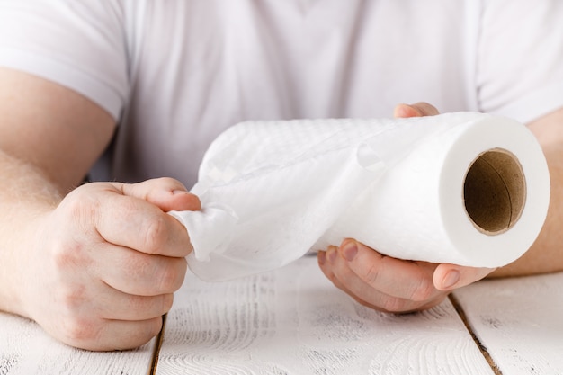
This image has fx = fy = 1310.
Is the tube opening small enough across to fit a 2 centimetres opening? No.
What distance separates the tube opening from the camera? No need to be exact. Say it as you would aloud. Sixty-seven centimetres.
